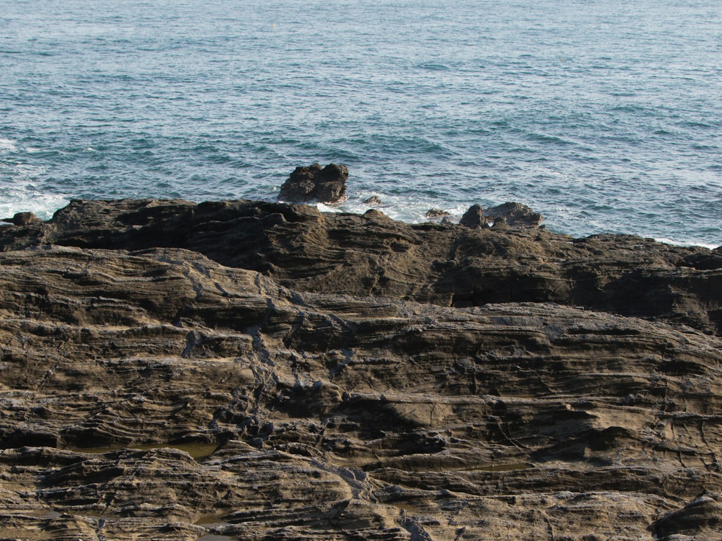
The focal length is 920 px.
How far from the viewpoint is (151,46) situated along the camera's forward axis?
78.5 meters

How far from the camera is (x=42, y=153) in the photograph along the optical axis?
45073 millimetres

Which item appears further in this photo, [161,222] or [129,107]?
[129,107]

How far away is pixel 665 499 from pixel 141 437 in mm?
8403

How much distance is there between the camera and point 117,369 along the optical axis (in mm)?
15125

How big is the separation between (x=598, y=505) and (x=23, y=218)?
2041 centimetres

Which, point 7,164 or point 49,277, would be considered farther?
point 7,164

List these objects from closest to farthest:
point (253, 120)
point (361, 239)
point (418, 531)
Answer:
point (418, 531)
point (361, 239)
point (253, 120)

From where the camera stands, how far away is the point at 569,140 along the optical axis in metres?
50.2

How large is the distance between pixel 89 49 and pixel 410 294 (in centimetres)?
6316

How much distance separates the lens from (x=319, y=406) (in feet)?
49.4

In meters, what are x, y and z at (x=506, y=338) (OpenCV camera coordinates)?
(2.55, 1.22, 16.11)

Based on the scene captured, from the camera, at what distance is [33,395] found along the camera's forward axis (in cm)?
1465

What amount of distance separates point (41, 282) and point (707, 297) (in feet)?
50.0

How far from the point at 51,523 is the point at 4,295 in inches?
188

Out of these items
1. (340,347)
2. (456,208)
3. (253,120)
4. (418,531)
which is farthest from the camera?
(253,120)

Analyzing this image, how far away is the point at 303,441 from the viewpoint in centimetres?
1458

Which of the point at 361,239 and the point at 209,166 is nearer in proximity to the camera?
the point at 361,239

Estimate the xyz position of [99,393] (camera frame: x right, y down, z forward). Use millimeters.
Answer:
(-4230, 2002, 14812)

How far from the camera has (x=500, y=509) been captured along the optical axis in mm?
13794

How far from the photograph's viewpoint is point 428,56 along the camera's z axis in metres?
76.4

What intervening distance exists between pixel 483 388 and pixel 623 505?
3.01m

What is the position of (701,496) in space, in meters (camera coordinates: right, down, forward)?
(5.50, 3.66, 14.52)
